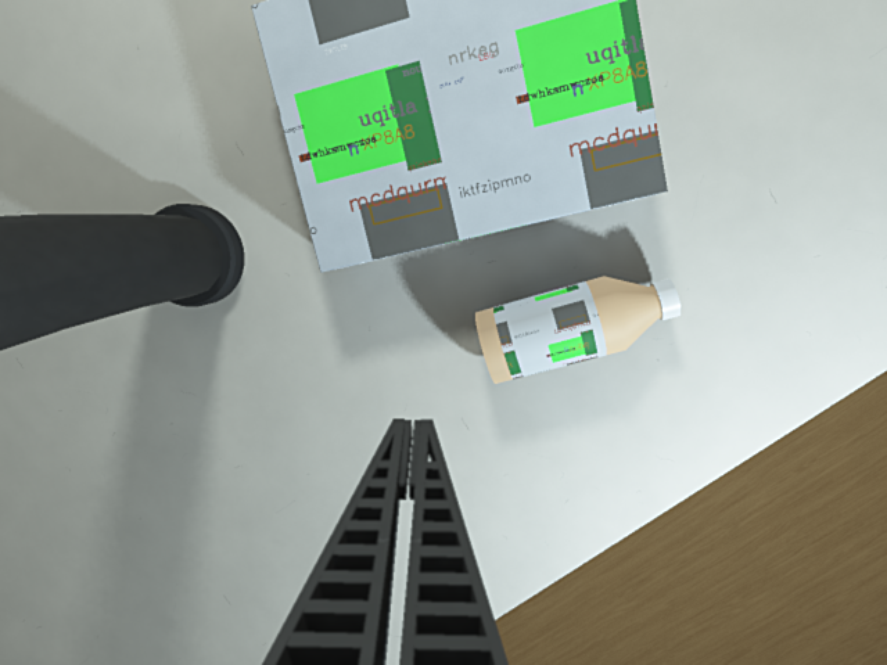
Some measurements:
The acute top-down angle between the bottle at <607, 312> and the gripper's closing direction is 18°.
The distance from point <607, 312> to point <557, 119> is 14 cm.
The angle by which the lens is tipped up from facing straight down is 12°.
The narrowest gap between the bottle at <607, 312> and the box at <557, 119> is 5 cm.
